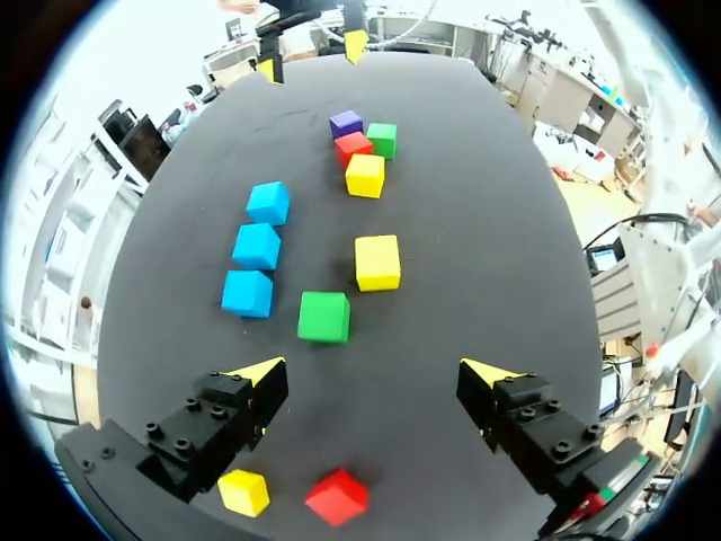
(1) If I'm looking through this camera, how far away is point [426, 170]? (in inches) Just the number.
Solution: 9.3
(2) If I'm looking through this camera, how far away is point [432, 339]? (in inches) Just the number.
Solution: 6.8
(3) If I'm looking through this camera, how far away is point [225, 329]? (in inches) Just the number.
Solution: 7.1
(4) If I'm looking through this camera, how far away is point [364, 167]? (in inches) Just the number.
Solution: 7.9
(5) If I'm looking through this camera, how far away is point [266, 349]? (in inches) Just the number.
Solution: 6.8
(6) If I'm looking through this camera, how far away is point [445, 263]? (in inches) Just the number.
Solution: 7.7
(7) Tell me the distance from the viewpoint to point [212, 328]. (in inches) Just the number.
Solution: 7.1
